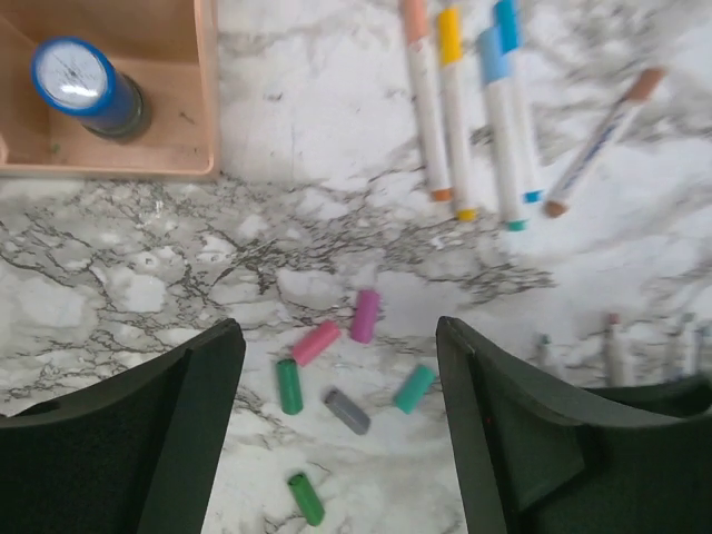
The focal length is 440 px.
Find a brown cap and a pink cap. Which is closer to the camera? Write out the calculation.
Brown cap: pixel (651, 77), depth ≈ 29.2 cm
Pink cap: pixel (327, 333), depth ≈ 25.6 cm
Comparison: 25.6 < 29.2
Closer to the camera: pink cap
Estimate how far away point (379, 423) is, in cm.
27.6
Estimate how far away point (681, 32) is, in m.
0.299
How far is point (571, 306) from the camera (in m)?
0.301
